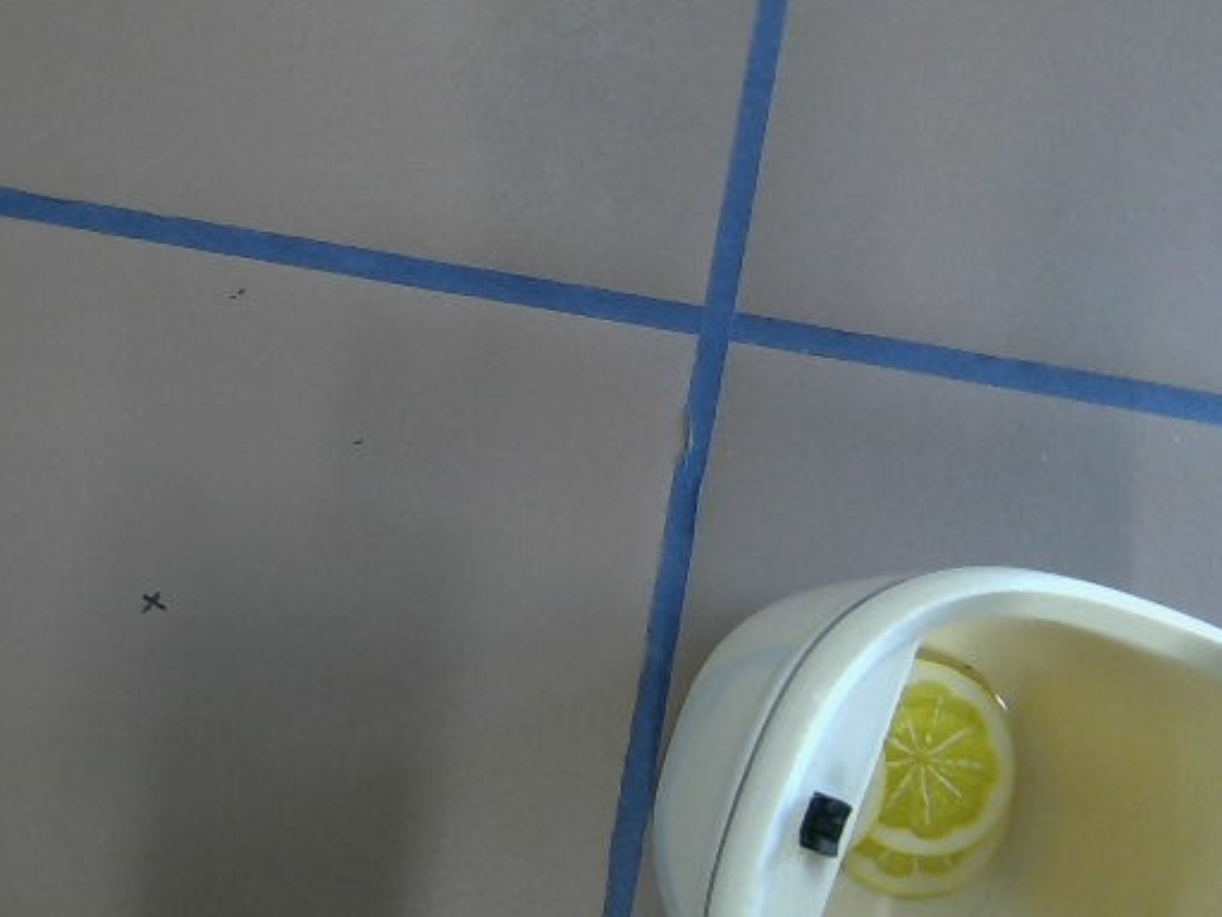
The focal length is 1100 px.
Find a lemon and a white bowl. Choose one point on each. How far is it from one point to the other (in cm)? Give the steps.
Lemon: pixel (934, 777), depth ≈ 34.9 cm
White bowl: pixel (753, 760), depth ≈ 23.2 cm
Offset in the image plane ≈ 9.4 cm
Depth offset = 34.9 - 23.2 = 11.7 cm
Straight-line distance = √(offset in the image plane² + depth offset²) = √(9.4² + 11.7²) = 15.0 cm
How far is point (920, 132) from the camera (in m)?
0.37
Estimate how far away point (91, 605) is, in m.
0.37
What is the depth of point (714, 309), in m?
0.37
